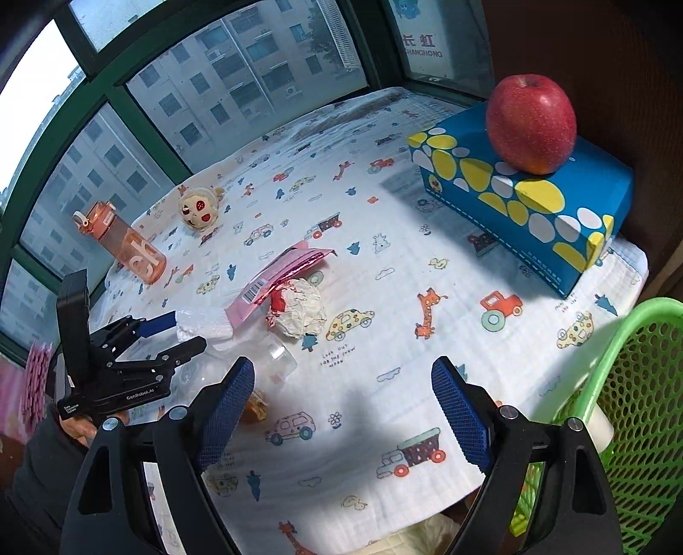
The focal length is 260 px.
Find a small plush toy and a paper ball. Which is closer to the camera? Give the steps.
Small plush toy: at (199, 209), depth ≈ 42.3 cm
Paper ball: at (299, 312), depth ≈ 23.9 cm
Depths: 23.9 < 42.3
Closer to the camera: paper ball
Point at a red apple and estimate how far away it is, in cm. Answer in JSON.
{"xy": [529, 124], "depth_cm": 12.0}
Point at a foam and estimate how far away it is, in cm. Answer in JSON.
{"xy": [209, 325], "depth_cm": 25.1}
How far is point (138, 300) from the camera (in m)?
0.445
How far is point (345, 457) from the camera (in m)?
0.186
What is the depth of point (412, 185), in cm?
32.6
